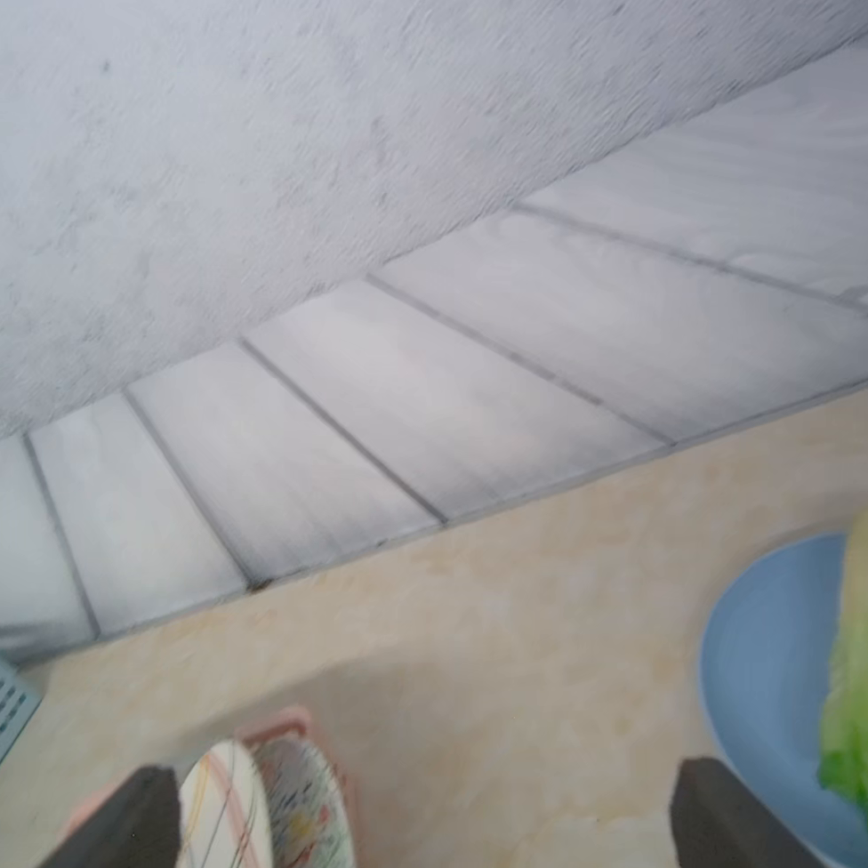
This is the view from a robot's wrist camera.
> Give the horizontal offset in the image from the fingertips to the plate at (778, 608). Answer in cm.
right by 21.6
> How far forward must the end effector still travel before its fingertips draw level with the plate at (778, 608)? Answer in cm. Digits only.
21.8
